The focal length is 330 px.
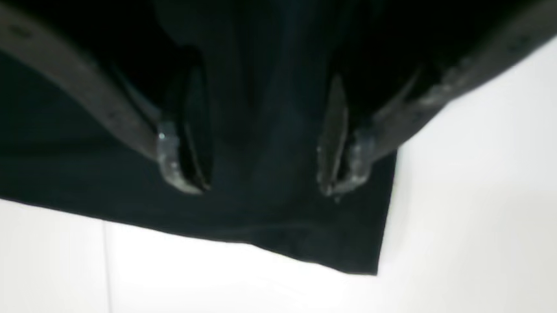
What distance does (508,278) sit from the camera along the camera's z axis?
0.14 m

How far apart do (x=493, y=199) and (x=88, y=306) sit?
0.21 m

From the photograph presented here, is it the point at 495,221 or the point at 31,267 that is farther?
the point at 31,267

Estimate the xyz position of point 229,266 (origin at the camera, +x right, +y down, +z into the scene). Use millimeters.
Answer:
(-24, 54, 168)

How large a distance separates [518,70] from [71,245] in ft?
0.74

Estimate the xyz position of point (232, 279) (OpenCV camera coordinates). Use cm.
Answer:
(-2.3, 6.0, 16.8)

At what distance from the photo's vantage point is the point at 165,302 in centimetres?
18.1

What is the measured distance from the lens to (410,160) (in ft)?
0.45

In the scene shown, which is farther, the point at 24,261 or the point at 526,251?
the point at 24,261

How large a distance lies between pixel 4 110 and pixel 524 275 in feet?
0.78

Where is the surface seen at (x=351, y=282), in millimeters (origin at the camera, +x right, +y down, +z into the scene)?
(31, 54, 152)

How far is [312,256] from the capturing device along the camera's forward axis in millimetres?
155

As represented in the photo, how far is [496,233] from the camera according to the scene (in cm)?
13.5

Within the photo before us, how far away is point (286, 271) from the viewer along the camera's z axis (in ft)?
0.52

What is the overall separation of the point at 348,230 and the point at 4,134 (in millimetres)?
174

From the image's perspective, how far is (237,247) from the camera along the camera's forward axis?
0.17 meters

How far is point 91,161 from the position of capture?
6.70 inches

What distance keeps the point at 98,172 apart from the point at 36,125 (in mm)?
36

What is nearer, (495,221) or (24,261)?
(495,221)

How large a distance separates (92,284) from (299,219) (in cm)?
12.6

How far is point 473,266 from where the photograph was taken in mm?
139
